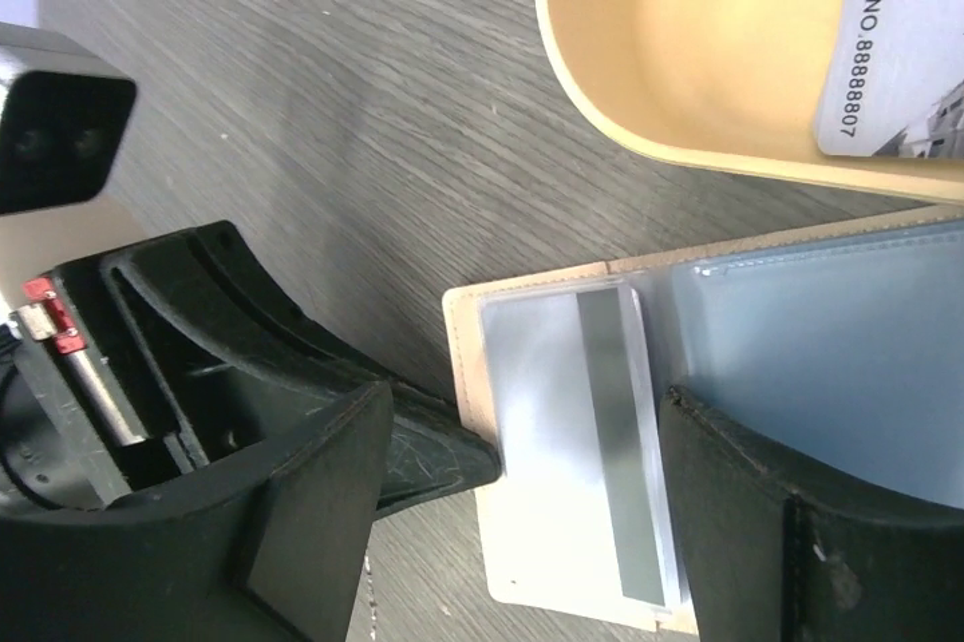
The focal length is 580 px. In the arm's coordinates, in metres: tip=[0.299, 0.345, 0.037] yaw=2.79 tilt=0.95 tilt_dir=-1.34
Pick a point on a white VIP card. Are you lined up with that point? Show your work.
White VIP card: pixel (963, 74)
Spot straight below the gripper: (558, 386)
Offset right in the picture ≈ 0.087 m
Offset up in the picture ≈ 0.070 m
Picture right, in the arm's axes = (cos(yaw), sin(yaw)) = (cos(2.79), sin(2.79)) = (-0.939, 0.344)
Picture up, in the arm's axes = (-sin(yaw), cos(yaw)) = (-0.344, -0.939)
Move = offset right · picture right + offset up · picture up = 0.087 · (-0.939, 0.344) + 0.070 · (-0.344, -0.939) = (-0.106, -0.036) m
Goal = tip + move = (0.299, 0.345) + (-0.106, -0.036) = (0.193, 0.309) m
Distance to move = √((-0.106)² + (-0.036)²) = 0.112 m
Lined up (within 0.02 m)? 0.112 ≥ 0.02, so no
